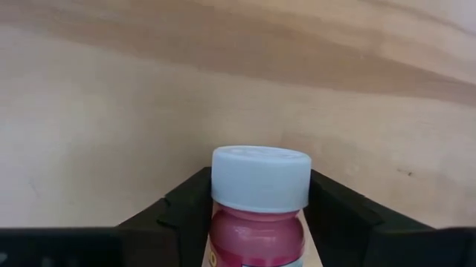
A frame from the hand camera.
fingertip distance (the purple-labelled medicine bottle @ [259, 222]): 3.1 centimeters
